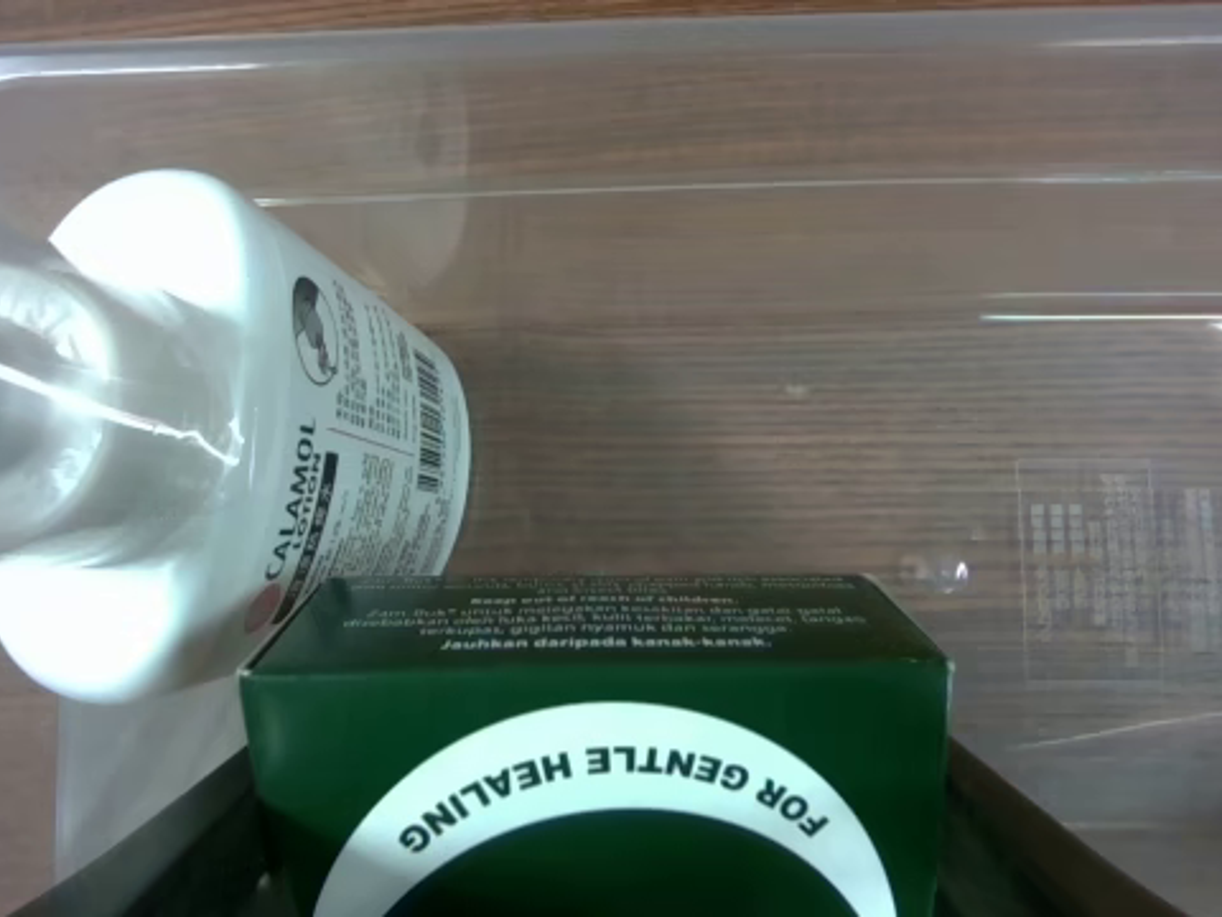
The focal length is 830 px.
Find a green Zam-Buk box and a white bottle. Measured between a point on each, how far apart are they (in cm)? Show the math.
Green Zam-Buk box: at (602, 742), depth ≈ 6.9 cm
White bottle: at (212, 454), depth ≈ 8.5 cm
Difference in the image plane ≈ 4.7 cm
Depth difference = 8.5 - 6.9 = 1.6 cm
Straight-line distance = √(difference in the image plane² + depth difference²) = √(4.7² + 1.6²) = 5.0 cm
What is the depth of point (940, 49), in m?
0.193
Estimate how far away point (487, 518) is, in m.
0.187
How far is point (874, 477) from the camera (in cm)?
18.5
